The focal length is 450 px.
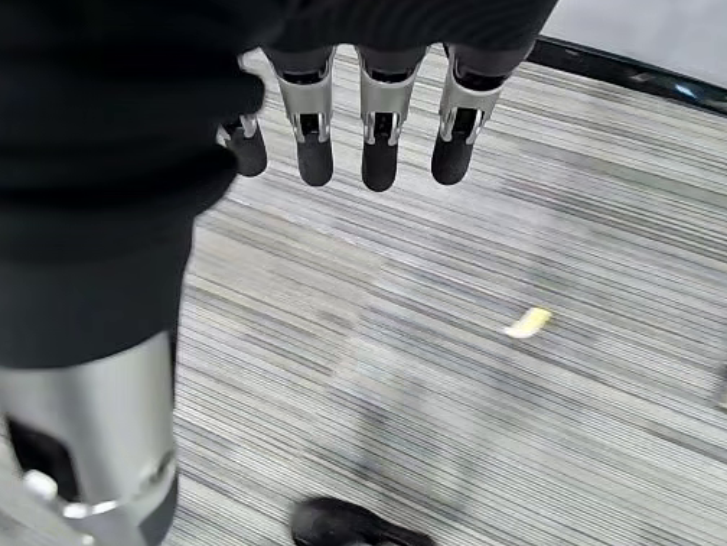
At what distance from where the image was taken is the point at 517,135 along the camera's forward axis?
0.688 meters

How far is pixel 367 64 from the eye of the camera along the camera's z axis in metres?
0.136

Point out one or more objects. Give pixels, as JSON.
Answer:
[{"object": "small yellow scrap", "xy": [528, 321]}]

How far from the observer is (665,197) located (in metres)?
0.645

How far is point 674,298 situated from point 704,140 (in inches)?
9.53

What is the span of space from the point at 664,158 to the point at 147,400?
2.537 feet

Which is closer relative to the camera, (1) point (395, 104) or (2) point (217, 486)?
(1) point (395, 104)

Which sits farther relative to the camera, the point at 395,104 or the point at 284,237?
the point at 284,237

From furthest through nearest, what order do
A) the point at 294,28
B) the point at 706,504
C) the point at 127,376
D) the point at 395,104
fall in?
the point at 706,504, the point at 395,104, the point at 294,28, the point at 127,376

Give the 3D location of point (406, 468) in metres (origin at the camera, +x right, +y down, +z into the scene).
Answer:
(0.054, 0.249, 0.581)

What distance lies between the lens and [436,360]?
0.612 metres

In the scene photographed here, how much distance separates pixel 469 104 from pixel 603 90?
674 millimetres

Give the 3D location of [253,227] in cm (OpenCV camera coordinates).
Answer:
(-16.9, -7.0, 69.0)

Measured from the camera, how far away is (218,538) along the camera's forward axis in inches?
22.76

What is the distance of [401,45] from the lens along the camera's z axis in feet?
0.323

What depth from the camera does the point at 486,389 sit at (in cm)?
59.8

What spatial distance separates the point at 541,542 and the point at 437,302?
31.3cm

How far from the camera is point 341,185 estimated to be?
0.695m
